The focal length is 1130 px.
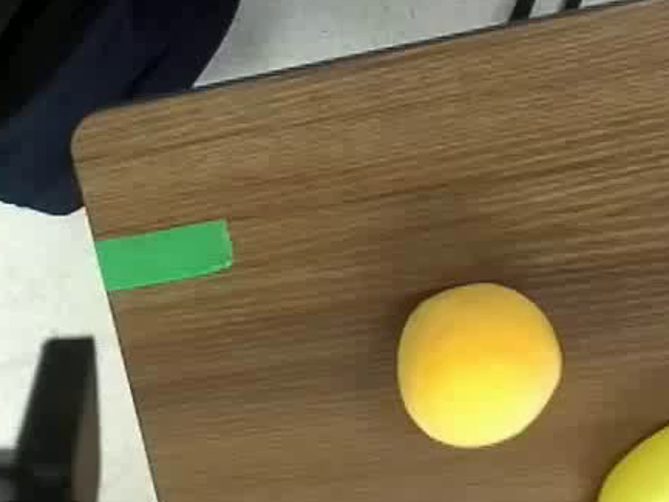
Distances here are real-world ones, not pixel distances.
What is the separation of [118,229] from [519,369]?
0.187 metres

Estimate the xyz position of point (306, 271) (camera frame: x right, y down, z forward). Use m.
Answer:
(-0.013, 0.009, 0.518)

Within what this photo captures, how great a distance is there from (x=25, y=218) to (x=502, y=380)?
908 mm

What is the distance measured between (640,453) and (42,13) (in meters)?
0.593

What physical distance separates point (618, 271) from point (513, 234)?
4.9cm

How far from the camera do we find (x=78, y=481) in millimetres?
123

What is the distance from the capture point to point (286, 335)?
20.70 inches

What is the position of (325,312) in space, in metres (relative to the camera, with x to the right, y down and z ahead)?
(-0.005, 0.028, 0.523)

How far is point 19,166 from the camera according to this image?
3.155 feet

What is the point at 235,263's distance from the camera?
1.695 ft

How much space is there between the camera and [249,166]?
0.505 meters

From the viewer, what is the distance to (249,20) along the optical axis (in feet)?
3.918

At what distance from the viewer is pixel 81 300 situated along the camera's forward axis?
130.2cm

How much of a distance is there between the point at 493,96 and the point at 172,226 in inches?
6.00

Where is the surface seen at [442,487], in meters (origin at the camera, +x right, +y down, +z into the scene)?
(0.050, 0.112, 0.546)

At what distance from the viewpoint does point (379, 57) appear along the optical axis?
49.7 centimetres

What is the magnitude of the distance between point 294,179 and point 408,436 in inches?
5.27

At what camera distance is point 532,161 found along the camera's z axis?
0.506 metres
